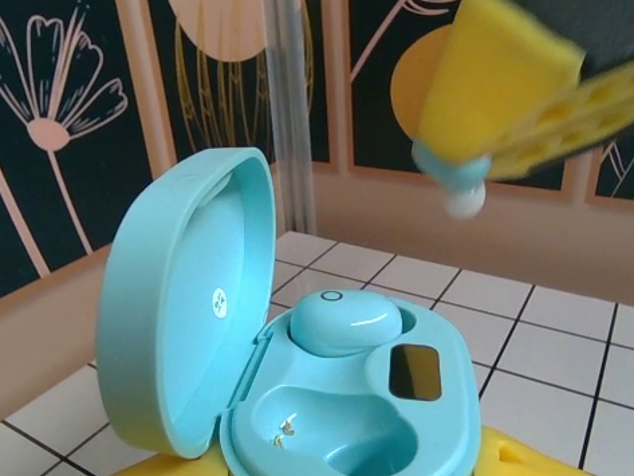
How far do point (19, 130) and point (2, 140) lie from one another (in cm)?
1.9

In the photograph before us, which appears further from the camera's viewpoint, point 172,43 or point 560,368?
point 172,43

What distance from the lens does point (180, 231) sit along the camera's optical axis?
6.4 cm

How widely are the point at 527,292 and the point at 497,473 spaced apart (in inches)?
25.76

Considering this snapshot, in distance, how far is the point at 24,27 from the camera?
0.499 meters

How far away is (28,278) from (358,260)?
0.426 meters

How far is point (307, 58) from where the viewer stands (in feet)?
2.669

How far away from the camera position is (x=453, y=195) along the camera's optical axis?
146 mm

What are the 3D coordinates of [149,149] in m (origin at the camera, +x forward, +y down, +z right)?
(0.644, -0.104, -0.199)

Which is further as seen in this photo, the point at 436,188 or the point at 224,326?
the point at 436,188

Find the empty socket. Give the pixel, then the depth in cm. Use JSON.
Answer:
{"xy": [331, 427], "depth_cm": 8.1}

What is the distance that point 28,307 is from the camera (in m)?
0.541

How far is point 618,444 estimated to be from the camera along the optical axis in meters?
0.439

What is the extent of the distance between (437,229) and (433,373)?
0.739 metres

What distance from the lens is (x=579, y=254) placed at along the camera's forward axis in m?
0.706

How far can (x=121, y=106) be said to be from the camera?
0.600 meters

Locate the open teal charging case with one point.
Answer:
[353, 475]

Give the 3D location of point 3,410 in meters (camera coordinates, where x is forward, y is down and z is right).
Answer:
(0.532, 0.175, -0.316)

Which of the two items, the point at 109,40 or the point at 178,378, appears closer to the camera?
the point at 178,378
